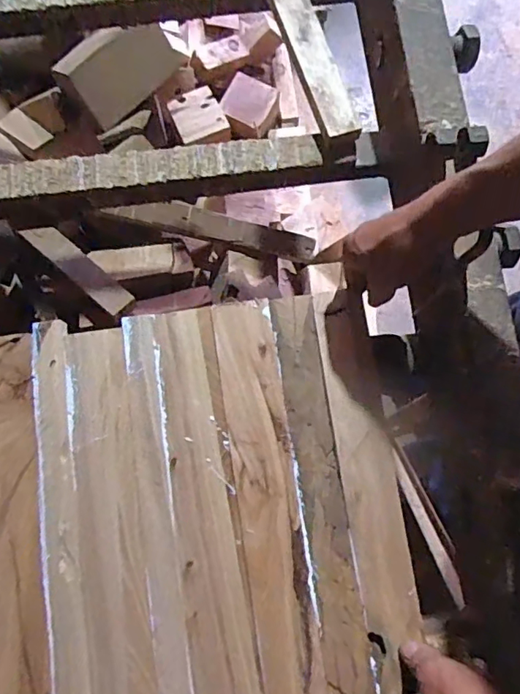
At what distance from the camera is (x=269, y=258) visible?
116.3cm

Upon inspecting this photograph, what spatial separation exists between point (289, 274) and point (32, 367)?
81.6cm

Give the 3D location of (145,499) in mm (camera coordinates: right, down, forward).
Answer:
(-113, 150, 523)

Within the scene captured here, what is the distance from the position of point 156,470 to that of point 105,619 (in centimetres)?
14.3

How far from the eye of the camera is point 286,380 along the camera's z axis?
1.793 ft

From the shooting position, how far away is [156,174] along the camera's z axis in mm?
609

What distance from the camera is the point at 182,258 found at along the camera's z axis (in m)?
1.058

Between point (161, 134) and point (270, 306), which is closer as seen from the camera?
point (270, 306)

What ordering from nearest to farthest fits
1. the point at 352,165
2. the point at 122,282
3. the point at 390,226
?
the point at 390,226 < the point at 352,165 < the point at 122,282

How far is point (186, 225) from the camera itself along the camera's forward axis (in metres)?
1.071

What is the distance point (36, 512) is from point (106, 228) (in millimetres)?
681

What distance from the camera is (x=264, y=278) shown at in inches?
43.91

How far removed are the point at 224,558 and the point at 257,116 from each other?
3.667 ft

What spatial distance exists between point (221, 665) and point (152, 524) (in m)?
0.141

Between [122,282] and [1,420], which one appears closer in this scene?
[1,420]

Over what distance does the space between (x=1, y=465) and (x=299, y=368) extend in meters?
0.313

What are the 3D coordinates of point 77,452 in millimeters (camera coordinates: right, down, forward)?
(-182, 105, 530)

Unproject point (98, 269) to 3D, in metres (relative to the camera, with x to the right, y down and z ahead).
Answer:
(-0.295, -0.142, 0.970)

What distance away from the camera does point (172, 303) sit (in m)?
0.992

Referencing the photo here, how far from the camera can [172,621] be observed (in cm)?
49.8

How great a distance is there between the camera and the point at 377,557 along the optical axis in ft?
1.667

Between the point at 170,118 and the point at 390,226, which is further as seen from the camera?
the point at 170,118

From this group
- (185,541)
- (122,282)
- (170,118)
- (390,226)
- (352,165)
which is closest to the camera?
(390,226)
